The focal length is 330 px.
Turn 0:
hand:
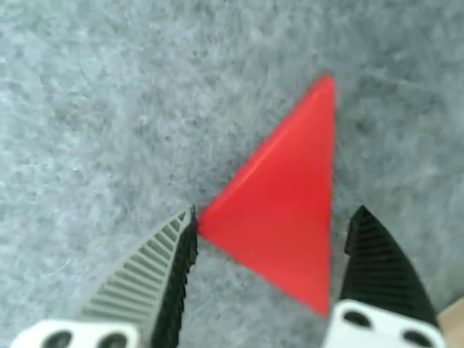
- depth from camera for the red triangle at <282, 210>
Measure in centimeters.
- 10.3 cm
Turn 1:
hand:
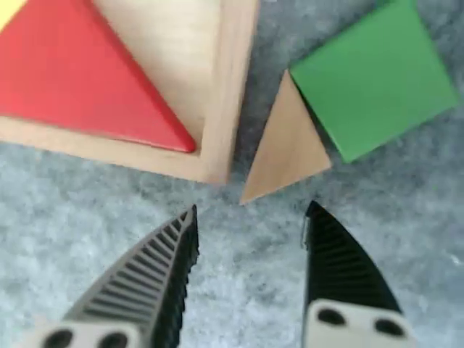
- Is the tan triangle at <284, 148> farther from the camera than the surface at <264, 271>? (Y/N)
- N
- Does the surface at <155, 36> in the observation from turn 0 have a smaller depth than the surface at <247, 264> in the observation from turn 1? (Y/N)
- Y
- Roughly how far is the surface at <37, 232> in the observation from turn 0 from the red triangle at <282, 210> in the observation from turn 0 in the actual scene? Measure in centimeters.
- 8.3 cm
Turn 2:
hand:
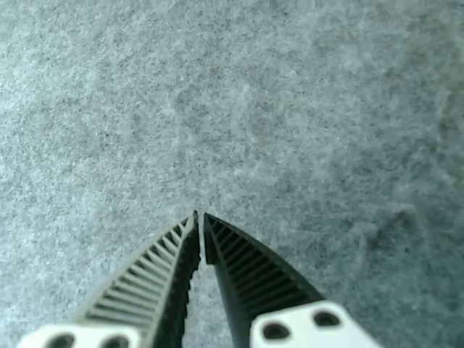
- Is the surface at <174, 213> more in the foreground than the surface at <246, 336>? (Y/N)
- N
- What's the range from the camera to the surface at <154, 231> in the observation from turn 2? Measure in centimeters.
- 16.0 cm
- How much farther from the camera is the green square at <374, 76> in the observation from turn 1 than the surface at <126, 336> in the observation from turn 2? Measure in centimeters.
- 3.0 cm
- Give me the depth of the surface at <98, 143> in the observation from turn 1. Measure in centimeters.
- 12.1 cm
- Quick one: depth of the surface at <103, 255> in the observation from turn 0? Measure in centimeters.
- 11.6 cm
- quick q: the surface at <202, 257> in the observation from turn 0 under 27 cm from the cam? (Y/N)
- Y
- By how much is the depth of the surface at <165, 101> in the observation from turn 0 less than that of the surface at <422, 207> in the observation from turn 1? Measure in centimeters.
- 2.7 cm
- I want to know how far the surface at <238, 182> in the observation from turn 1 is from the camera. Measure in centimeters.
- 12.9 cm
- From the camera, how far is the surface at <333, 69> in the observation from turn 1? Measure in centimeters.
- 10.0 cm
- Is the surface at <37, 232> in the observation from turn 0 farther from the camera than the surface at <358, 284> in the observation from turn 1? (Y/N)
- Y
